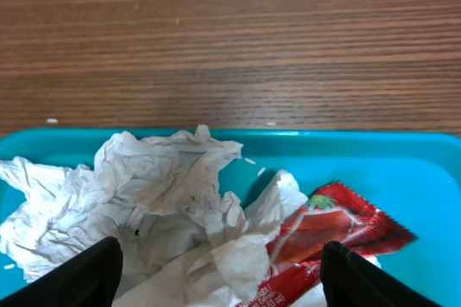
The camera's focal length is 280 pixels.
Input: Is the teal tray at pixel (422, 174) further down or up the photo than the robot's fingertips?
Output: up
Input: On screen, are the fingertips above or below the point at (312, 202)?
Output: below
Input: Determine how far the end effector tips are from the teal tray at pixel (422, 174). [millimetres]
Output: ~138 millimeters
